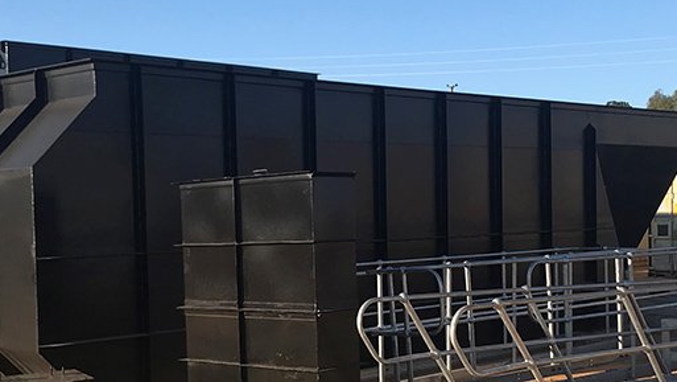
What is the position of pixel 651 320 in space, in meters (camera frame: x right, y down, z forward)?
(3.81, 1.57, 12.59)

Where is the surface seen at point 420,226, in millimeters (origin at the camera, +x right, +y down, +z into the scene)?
(972, 423, 12464)

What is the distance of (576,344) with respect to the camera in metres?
12.0

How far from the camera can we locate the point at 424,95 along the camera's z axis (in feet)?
41.0

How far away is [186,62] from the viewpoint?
11811 millimetres

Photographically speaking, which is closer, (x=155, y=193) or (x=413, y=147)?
(x=155, y=193)

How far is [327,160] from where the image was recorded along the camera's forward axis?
37.8 ft

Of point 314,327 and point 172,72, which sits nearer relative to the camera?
point 314,327

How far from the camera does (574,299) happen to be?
8592 millimetres

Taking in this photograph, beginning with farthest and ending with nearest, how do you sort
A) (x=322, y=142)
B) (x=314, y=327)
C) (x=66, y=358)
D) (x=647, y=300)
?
(x=647, y=300)
(x=322, y=142)
(x=66, y=358)
(x=314, y=327)

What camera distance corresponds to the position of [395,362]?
8.35 meters

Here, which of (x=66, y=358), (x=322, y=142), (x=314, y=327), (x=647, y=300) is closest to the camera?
(x=314, y=327)

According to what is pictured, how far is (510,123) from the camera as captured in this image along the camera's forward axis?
13.6m

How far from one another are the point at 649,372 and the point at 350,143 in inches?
160

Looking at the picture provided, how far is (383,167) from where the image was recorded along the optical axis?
1204 cm

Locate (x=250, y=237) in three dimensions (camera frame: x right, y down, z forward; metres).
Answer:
(-0.69, 0.36, 8.26)

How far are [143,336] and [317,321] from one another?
262cm

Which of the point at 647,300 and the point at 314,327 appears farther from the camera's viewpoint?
the point at 647,300

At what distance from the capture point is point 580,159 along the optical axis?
14.4m

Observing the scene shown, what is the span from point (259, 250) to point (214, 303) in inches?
25.1

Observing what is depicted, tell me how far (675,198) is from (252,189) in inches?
807

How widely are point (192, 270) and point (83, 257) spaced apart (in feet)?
4.22

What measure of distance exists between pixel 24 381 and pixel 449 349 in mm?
3383
